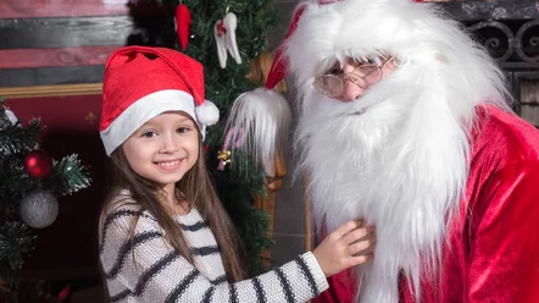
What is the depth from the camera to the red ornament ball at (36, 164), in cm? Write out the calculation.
Edge pixels: (23, 164), (52, 164)
Actual size across the view: about 7.8 cm
Size in pixels = 52 - 23 = 29 px
Focal length: about 870 px
Depth = focal length * actual size / size in pixels = 870 * 7.8 / 29 = 234.0 cm
